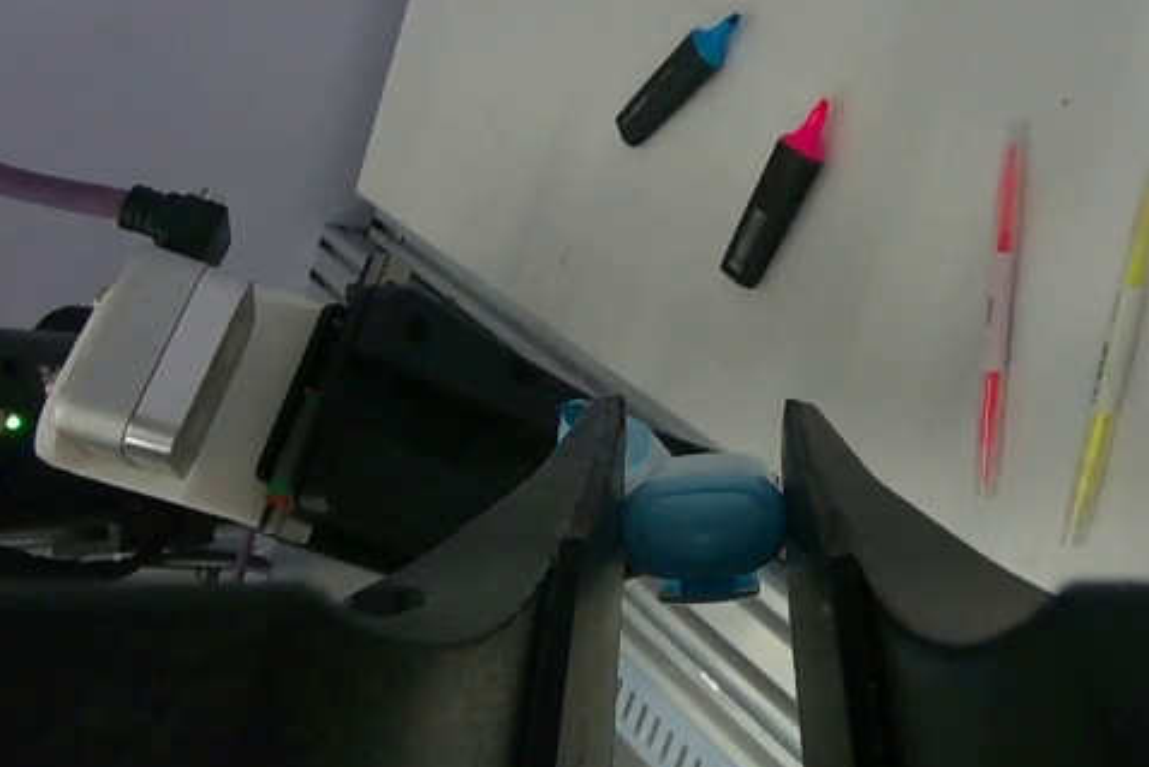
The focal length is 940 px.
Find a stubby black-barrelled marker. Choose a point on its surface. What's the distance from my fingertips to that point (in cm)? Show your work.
Where the fingertips would meet: pixel (707, 416), depth ≈ 14.9 cm
Stubby black-barrelled marker: pixel (700, 54), depth ≈ 49.5 cm
Ahead = object depth − fingertip depth = 49.5 − 14.9 = 34.6 cm
Right of the fingertips ≈ -0.8 cm
Down from the fingertips ≈ -14.5 cm
Total distance = √(ahead² + right² + down²) = √(34.6² + (-0.8)² + (-14.5)²) = 37.5 cm
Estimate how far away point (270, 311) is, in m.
0.239
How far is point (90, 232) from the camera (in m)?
0.676
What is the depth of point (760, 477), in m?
0.126
